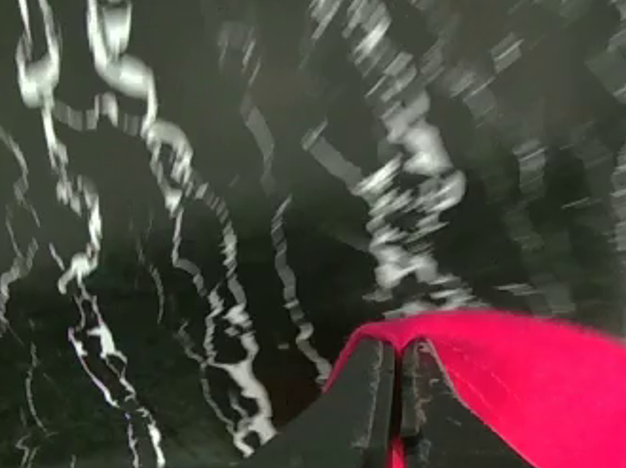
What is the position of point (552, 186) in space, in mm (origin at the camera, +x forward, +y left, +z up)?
(450, -150, 30)

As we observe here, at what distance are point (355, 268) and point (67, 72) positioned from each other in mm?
192

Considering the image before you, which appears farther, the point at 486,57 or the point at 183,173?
the point at 486,57

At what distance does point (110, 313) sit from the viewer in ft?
1.319

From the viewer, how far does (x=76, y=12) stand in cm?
43.9

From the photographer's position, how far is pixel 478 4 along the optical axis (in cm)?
47.3

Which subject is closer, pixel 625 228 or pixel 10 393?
pixel 10 393

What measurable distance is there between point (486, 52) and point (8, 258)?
0.992ft

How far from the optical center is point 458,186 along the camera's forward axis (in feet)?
1.451

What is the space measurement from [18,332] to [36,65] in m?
0.146

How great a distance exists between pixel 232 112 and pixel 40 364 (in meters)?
0.170

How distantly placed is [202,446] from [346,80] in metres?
0.225

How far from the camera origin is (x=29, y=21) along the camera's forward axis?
43.4 centimetres

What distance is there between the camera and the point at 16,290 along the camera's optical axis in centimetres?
39.9

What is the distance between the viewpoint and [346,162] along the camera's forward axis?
0.437 meters

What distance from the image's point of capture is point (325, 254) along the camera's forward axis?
423mm

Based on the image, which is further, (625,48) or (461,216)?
(625,48)

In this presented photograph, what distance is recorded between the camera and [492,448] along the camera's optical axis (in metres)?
0.089

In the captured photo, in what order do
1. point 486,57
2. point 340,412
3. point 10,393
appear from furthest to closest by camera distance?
point 486,57, point 10,393, point 340,412

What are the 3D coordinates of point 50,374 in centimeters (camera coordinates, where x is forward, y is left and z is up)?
(39.2, 13.2, -7.2)

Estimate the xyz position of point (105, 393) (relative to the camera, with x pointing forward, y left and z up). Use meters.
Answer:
(0.392, 0.105, -0.082)

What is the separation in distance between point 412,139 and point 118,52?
0.572ft

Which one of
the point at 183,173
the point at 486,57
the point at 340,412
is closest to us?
the point at 340,412
